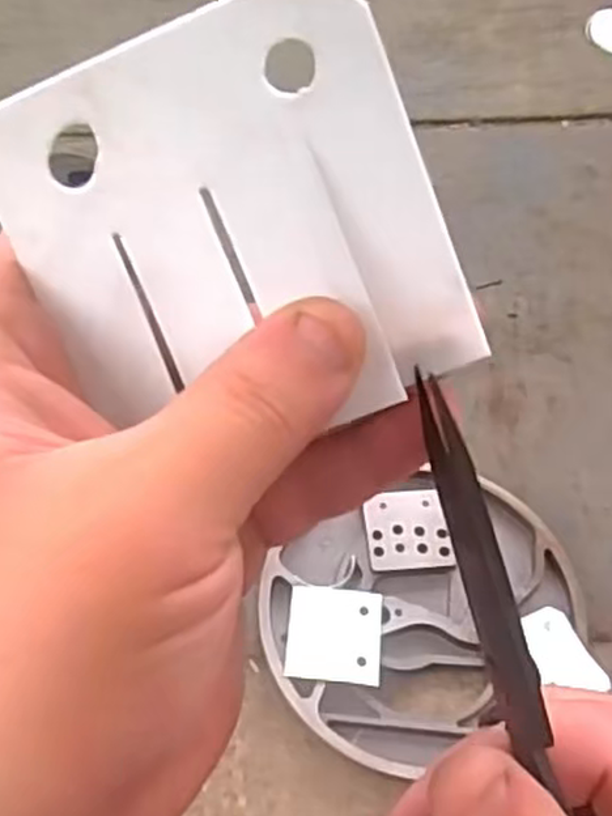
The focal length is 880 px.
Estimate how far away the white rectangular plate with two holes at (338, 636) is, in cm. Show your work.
Opposite edges: (333, 587), (333, 682)
Physical size ≈ 9.4 cm
Size in the image = 682 - 587 = 95 px
Distance = focal length · physical size / size in the image = 880 · 9.4 / 95 = 87.1 cm
